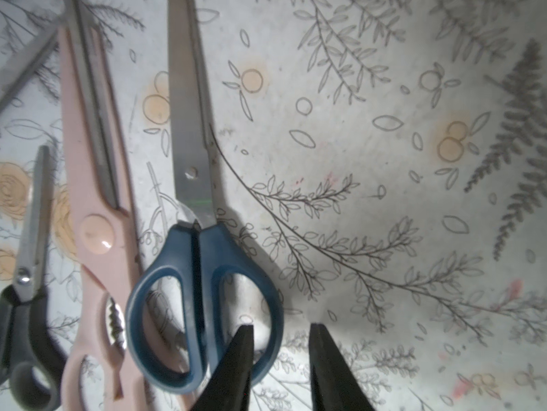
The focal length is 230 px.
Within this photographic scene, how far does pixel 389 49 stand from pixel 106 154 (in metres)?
0.12

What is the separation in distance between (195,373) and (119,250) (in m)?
0.06

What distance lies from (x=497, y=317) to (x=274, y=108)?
118mm

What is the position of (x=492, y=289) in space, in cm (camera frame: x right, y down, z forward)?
(8.6, 3.1, 8.7)

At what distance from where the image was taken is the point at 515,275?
0.279ft

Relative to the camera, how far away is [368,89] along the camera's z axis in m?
0.08

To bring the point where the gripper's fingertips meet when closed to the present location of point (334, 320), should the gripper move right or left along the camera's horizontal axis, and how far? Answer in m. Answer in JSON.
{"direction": "right", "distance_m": 0.023}

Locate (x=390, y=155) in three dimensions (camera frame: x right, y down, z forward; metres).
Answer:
(0.044, -0.018, 0.086)

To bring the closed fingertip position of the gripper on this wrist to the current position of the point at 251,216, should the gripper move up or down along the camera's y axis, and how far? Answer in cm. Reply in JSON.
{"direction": "up", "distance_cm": 4.6}

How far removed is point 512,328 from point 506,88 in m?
0.09

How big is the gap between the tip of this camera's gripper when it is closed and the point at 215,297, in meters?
0.03

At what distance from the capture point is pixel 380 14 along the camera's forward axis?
0.08 metres

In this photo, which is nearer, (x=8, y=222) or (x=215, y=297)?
(x=215, y=297)

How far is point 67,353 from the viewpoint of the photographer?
0.13 m

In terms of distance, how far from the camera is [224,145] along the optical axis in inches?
3.80

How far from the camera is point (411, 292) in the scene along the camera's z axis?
93 mm

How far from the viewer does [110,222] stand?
102mm

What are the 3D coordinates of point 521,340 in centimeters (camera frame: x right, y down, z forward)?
(10.0, 5.0, 8.9)

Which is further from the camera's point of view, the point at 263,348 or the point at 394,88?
the point at 263,348

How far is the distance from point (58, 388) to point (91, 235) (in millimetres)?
91

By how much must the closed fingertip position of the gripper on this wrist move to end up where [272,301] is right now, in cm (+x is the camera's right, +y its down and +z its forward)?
(-0.4, -1.3, 0.3)

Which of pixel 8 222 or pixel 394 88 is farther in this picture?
pixel 8 222

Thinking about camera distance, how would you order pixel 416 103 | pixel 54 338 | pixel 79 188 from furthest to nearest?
pixel 54 338 → pixel 79 188 → pixel 416 103

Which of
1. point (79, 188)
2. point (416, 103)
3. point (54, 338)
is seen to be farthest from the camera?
point (54, 338)

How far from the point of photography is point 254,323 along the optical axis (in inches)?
4.23

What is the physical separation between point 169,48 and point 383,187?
9.9cm

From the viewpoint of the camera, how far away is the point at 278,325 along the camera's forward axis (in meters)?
0.10
